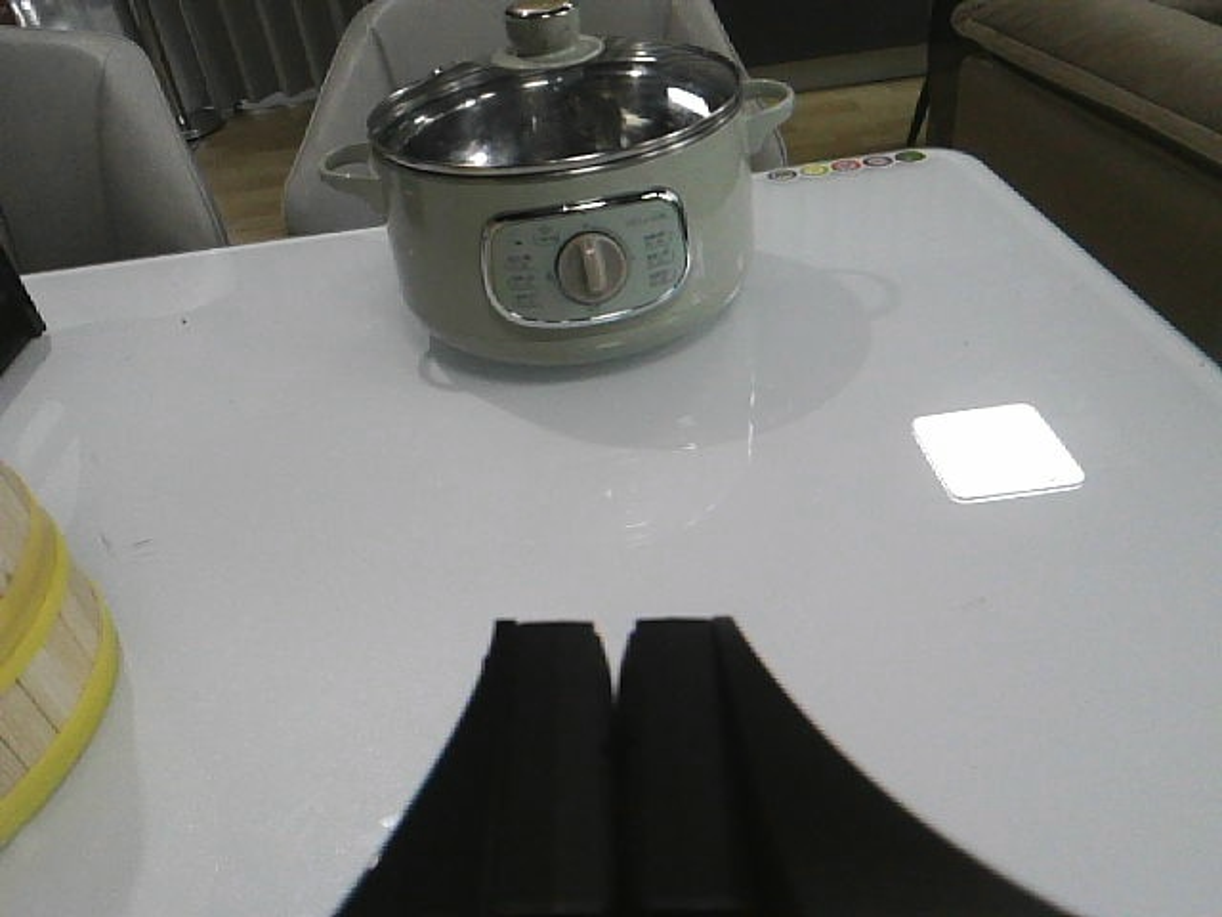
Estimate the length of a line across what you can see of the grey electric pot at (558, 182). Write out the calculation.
True span ≈ 25.3 cm
Opposite edges: (369, 122), (746, 259)
Apparent span = √((746 - 369)² + (259 - 122)²) = 401 px
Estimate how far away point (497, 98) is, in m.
0.581
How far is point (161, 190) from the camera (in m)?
0.841
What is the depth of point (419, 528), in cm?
49.7
